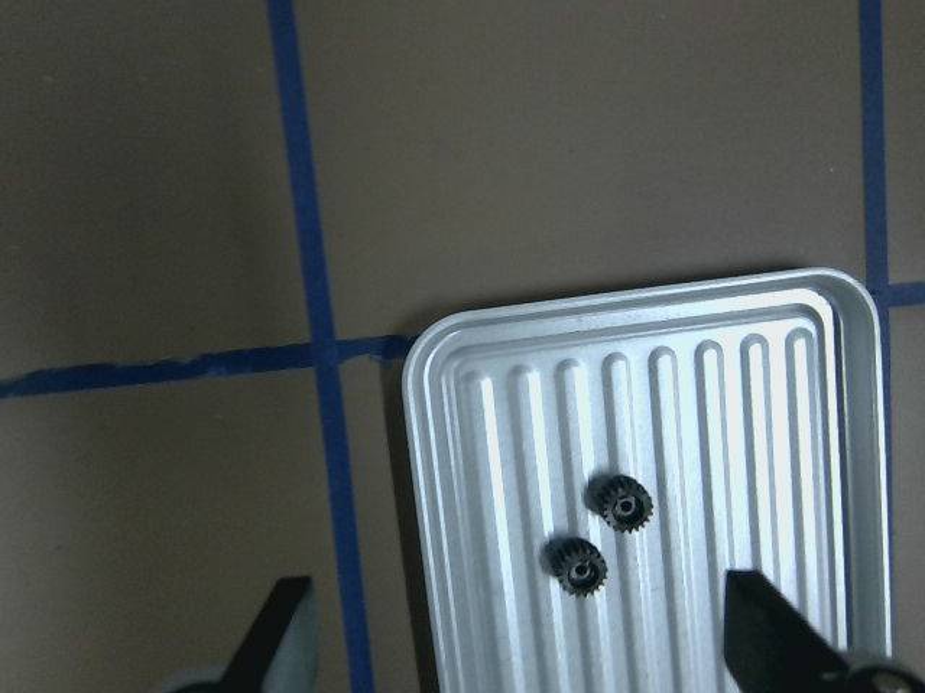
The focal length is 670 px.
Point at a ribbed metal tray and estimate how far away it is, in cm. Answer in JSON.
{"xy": [727, 393], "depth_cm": 29.1}
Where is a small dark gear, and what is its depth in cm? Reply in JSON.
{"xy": [575, 562], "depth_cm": 28.7}
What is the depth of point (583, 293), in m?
0.28
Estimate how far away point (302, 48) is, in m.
0.26
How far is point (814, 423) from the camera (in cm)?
29.7
